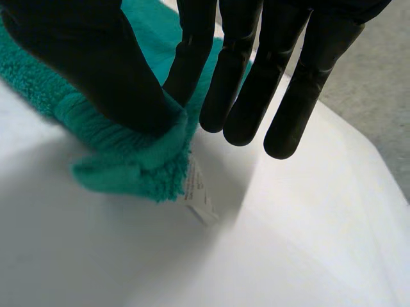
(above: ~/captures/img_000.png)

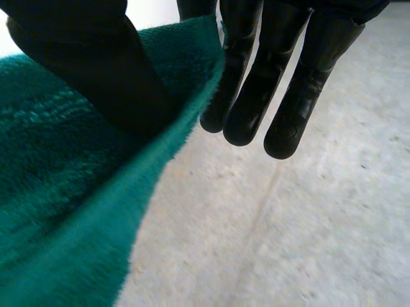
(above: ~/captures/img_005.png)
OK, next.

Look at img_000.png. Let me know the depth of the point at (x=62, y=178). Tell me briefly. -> The point at (x=62, y=178) is at a depth of 10.0 cm.
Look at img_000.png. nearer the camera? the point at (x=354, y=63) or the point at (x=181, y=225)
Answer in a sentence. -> Measured from the camera, the closer of the point at (x=354, y=63) and the point at (x=181, y=225) is the point at (x=181, y=225).
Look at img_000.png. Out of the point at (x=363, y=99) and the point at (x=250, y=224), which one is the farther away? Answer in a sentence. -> Between the point at (x=363, y=99) and the point at (x=250, y=224), the greater distance from the camera belongs to the point at (x=363, y=99).
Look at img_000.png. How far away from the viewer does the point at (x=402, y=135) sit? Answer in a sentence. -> The z-distance from the camera to the point at (x=402, y=135) is 59.1 cm.
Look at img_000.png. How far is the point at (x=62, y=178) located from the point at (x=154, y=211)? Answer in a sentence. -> The distance from the point at (x=62, y=178) to the point at (x=154, y=211) is 4.0 cm.
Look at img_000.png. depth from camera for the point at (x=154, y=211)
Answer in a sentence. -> The distance between the lens and the point at (x=154, y=211) is 11.3 cm.
